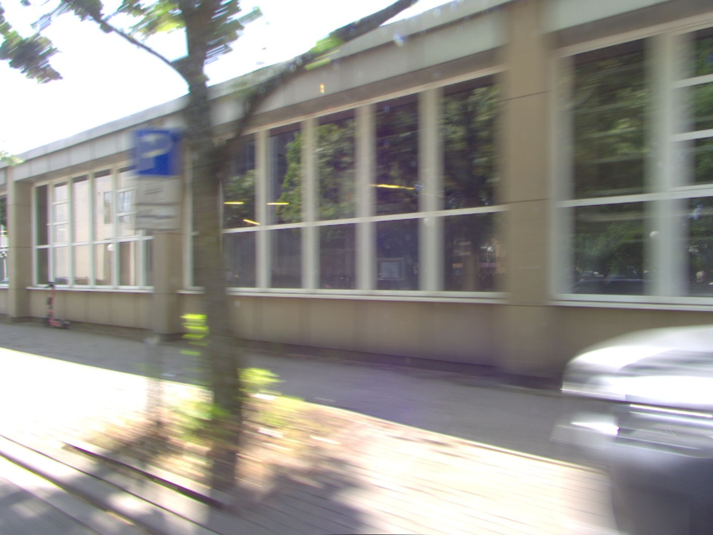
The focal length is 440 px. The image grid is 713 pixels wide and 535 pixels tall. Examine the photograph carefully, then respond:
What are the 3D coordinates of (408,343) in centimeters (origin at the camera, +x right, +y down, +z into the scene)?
(79, 111, 656)

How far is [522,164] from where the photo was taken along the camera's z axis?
533cm

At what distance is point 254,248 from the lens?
28.6ft

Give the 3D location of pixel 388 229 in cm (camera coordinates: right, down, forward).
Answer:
(62, -68, 825)

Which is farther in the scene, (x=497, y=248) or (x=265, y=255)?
(x=265, y=255)

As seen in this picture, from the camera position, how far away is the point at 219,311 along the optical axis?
3.84 meters

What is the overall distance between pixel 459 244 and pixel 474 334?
208cm

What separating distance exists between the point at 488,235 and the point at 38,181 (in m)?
14.5

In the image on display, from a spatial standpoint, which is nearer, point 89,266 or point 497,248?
point 497,248

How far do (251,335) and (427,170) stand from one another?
4.46 metres

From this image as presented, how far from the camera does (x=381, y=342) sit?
6846 millimetres

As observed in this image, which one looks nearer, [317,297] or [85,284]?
[317,297]

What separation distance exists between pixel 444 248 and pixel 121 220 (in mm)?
8610

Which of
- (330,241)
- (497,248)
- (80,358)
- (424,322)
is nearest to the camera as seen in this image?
(497,248)

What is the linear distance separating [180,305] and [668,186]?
29.4ft

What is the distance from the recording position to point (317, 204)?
7860 millimetres

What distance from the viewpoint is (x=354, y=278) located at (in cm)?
886

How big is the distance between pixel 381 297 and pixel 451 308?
3.98 ft

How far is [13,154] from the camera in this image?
9.71 meters

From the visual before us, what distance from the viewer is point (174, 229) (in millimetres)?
3909

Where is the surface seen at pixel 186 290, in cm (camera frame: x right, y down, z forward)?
(-372, 48, 975)

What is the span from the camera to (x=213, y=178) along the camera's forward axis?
385 cm

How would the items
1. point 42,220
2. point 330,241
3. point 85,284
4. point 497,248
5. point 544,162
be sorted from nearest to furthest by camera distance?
point 544,162
point 497,248
point 330,241
point 85,284
point 42,220
